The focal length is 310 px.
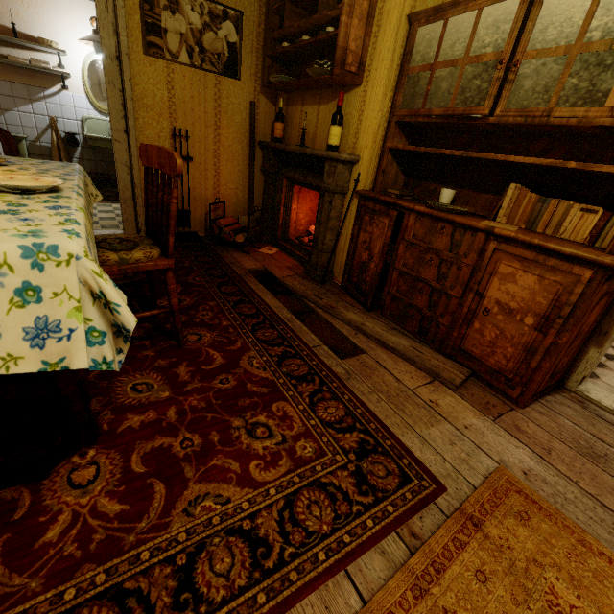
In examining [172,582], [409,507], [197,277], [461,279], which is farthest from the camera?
[197,277]

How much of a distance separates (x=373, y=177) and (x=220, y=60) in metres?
2.19

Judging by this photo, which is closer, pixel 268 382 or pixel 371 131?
pixel 268 382

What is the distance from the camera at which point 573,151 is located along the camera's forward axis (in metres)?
1.91

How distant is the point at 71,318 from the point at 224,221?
123 inches

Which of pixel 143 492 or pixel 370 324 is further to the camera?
pixel 370 324

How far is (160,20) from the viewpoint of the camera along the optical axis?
293cm

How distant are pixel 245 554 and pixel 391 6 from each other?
342 cm

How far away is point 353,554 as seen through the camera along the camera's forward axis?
105 cm

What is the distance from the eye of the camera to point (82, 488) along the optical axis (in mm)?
1108

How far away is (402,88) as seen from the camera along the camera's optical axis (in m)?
2.42

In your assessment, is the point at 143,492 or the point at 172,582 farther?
the point at 143,492

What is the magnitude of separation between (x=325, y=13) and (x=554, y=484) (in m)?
3.49

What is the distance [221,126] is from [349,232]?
6.84 feet

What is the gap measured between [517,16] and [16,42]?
19.4 feet

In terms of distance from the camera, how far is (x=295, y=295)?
2.90m

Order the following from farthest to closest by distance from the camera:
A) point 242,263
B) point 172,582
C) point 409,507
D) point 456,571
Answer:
point 242,263 > point 409,507 > point 456,571 > point 172,582

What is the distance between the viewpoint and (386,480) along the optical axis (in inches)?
51.6

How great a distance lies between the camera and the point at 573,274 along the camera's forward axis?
62.4 inches

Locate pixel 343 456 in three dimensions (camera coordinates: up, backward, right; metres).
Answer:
(-0.67, -1.39, 0.17)

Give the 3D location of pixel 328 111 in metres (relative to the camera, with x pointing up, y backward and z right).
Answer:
(1.93, -3.03, 0.21)

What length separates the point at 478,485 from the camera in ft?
4.47

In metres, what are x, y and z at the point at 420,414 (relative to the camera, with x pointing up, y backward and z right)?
(-0.60, -1.70, 0.63)
